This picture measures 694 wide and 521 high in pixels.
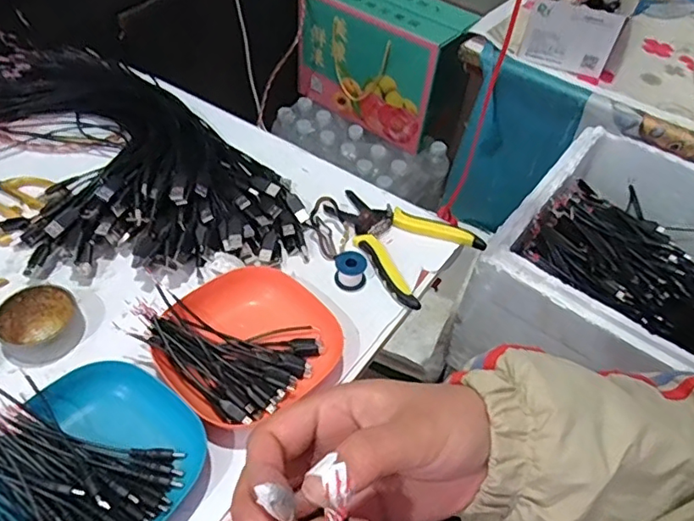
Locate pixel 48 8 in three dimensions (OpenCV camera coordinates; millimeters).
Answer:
(-376, -317, 708)

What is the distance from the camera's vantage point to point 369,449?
8.92 inches

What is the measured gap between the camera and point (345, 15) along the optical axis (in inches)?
40.84

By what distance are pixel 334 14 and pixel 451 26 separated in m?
0.220

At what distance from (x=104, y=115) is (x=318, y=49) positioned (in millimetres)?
569

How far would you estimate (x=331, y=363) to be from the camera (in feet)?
1.536

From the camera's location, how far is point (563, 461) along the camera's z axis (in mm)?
264

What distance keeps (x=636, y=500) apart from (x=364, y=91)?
0.942 m

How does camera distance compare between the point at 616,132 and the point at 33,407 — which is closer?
the point at 33,407

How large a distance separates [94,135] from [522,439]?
586mm

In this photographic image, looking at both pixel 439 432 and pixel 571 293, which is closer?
pixel 439 432

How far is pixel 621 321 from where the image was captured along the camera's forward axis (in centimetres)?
55.2

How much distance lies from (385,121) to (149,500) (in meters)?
0.893

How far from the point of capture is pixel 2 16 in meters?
0.679

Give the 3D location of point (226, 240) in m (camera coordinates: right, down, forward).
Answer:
(-0.112, -0.019, 0.519)

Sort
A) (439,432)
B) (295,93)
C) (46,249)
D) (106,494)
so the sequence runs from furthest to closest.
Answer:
(295,93) > (46,249) > (106,494) > (439,432)

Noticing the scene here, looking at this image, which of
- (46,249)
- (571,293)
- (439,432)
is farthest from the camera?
(571,293)

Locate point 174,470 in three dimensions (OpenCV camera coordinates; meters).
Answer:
(-0.125, 0.153, 0.401)

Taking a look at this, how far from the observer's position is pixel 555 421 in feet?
0.878

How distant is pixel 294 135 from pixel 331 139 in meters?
0.091

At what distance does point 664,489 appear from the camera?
0.986 ft

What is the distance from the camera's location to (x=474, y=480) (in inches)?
10.73

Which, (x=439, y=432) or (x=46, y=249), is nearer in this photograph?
(x=439, y=432)
